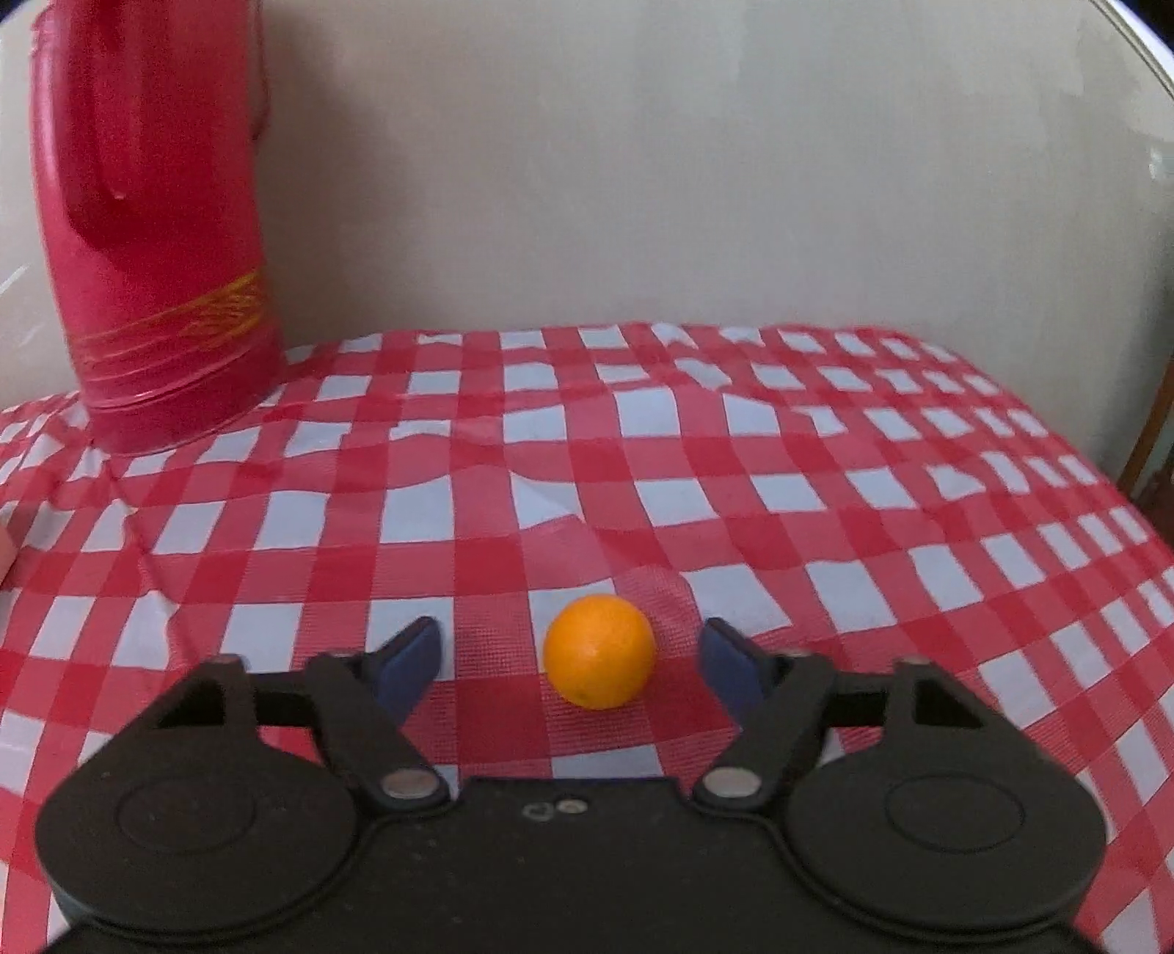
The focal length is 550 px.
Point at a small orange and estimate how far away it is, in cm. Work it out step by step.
Location: (601, 647)
Endpoints: (599, 595), (599, 709)
Size in pixels = 709 − 595 = 114 px
True size ≈ 3.2 cm
Distance = focal length × true size ÷ size in pixels = 550 × 3.2 ÷ 114 = 15.4 cm
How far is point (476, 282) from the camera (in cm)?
37.9
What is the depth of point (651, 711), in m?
0.153
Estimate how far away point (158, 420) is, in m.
0.241
